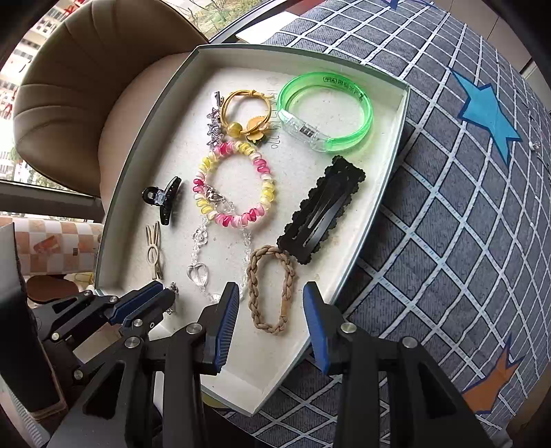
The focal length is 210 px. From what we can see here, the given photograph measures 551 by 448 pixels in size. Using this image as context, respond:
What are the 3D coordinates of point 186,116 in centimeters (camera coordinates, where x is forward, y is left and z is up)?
(18.5, 8.7, 12.4)

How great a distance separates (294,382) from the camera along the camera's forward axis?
15.7cm

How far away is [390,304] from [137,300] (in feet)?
0.66

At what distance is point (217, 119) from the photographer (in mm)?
164

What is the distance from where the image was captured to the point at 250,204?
164 mm

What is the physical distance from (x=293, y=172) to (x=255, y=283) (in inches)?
3.50

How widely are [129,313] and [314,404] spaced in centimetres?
18.4

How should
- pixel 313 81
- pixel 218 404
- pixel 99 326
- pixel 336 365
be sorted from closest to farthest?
pixel 336 365
pixel 99 326
pixel 313 81
pixel 218 404

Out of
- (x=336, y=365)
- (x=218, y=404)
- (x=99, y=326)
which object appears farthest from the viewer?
(x=218, y=404)

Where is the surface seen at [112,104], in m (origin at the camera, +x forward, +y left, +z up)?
(0.415, 0.480, 0.397)

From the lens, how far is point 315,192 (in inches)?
5.84

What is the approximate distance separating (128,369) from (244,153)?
0.521 ft

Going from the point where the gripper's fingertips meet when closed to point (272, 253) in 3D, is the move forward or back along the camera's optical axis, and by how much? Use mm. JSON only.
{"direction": "forward", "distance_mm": 27}

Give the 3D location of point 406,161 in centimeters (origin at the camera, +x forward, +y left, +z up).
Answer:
(13.9, -11.2, 6.0)

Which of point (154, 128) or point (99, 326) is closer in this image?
point (99, 326)

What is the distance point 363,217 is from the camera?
0.14m

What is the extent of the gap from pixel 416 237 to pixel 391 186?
0.04 metres

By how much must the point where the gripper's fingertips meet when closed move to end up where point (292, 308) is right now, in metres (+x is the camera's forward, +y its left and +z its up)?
(0.027, -0.016, -0.020)

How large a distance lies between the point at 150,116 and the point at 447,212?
0.931 ft

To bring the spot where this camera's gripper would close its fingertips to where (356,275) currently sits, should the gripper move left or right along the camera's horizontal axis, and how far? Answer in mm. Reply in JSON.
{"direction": "right", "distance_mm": 64}

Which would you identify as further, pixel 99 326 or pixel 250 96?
pixel 250 96

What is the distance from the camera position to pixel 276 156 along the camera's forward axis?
6.30 inches

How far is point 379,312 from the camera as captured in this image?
14.3cm

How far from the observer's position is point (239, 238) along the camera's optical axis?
16.5cm

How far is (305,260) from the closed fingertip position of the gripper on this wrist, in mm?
33

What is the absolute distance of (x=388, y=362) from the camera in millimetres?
63
